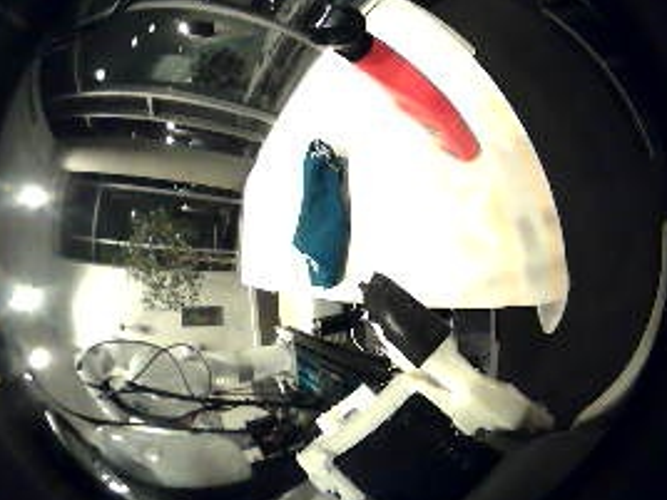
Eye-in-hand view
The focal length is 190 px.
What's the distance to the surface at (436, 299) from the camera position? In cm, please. Around 27.6 centimetres.
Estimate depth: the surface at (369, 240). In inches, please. That's 15.5 inches.
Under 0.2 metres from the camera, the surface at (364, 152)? No.
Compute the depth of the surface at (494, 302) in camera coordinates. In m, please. The surface at (494, 302) sits about 0.204 metres away.
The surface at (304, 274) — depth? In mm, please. Somewhere near 603 millimetres.
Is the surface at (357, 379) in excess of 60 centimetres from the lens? No.
